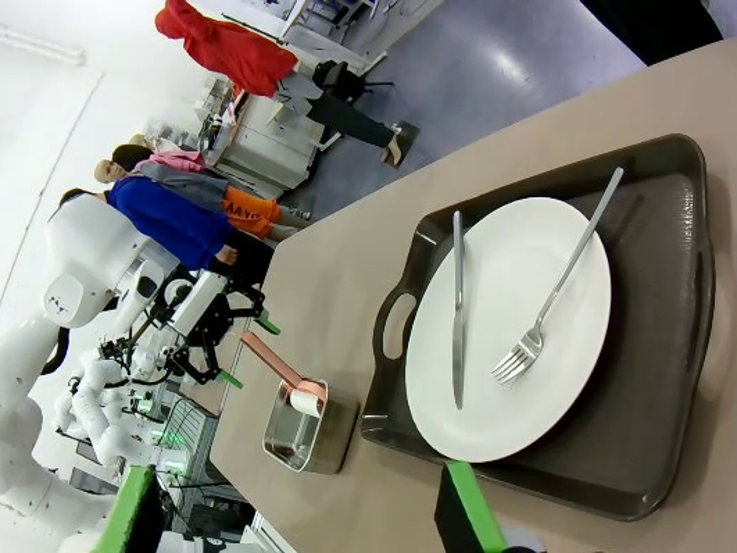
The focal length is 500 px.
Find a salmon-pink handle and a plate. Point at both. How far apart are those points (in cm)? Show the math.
Salmon-pink handle: at (285, 371), depth ≈ 70.1 cm
Plate: at (519, 249), depth ≈ 45.3 cm
Gap across the image ≈ 27.0 cm
Depth gap = 70.1 - 45.3 = 24.8 cm
Distance = √(gap across the image² + depth gap²) = √(27.0² + 24.8²) = 36.7 cm
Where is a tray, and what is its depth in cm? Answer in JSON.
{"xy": [605, 461], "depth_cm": 31.7}
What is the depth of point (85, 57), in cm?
415.1
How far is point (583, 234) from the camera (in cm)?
36.4
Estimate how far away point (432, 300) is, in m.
0.553
